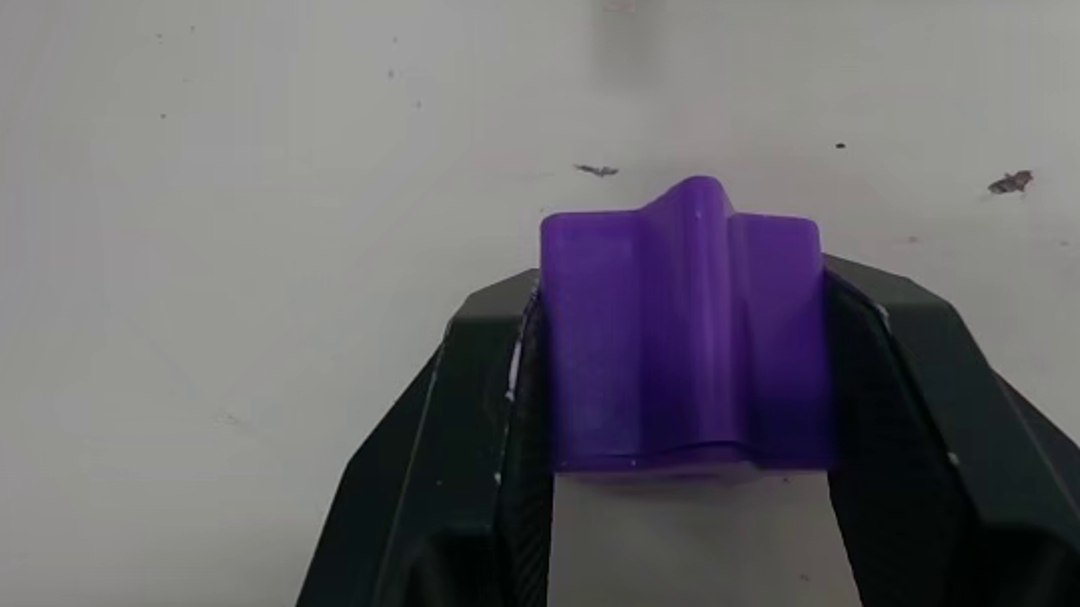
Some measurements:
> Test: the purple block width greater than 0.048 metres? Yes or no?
No.
